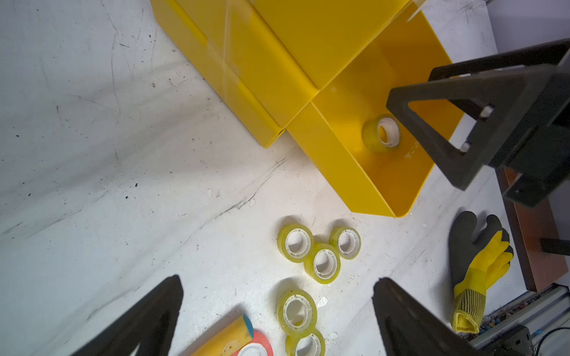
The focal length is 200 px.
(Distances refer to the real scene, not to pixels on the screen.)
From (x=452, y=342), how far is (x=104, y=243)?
0.284 m

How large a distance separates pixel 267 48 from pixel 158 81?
18.4 centimetres

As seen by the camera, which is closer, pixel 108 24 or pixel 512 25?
pixel 108 24

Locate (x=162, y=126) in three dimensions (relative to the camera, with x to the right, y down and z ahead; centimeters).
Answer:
(-14.5, -5.6, 24.6)

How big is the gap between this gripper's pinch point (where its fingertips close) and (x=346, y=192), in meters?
0.131

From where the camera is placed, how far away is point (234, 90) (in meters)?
0.223

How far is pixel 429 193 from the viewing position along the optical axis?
37.8cm

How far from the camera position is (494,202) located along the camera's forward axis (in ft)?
1.440

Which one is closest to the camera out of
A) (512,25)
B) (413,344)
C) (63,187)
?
(413,344)

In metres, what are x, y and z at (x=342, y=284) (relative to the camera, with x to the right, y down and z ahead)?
(0.092, 0.151, 0.294)

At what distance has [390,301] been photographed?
0.086 meters

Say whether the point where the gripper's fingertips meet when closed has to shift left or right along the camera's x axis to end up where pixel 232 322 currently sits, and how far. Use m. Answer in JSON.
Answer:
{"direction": "left", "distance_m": 0.055}

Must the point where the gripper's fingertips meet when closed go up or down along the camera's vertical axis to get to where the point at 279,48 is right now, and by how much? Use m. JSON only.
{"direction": "up", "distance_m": 0.130}

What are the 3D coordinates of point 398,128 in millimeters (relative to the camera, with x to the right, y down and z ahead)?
(142, -52, 240)

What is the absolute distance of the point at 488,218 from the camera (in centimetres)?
40.7

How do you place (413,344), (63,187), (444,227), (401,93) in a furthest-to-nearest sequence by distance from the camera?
1. (444,227)
2. (63,187)
3. (401,93)
4. (413,344)

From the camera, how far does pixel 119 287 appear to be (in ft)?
0.694

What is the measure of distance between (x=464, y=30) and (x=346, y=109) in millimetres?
526

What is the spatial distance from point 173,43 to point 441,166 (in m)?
0.323

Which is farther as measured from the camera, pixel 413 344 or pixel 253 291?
pixel 253 291

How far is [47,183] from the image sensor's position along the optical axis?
20.4 cm

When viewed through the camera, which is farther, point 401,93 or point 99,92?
point 99,92

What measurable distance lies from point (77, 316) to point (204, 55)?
279mm

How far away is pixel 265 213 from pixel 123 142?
0.611ft

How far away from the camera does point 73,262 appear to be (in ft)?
0.664

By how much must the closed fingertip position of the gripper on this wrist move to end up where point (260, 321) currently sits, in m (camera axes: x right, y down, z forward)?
(-0.025, 0.122, 0.157)

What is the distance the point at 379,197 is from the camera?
171mm
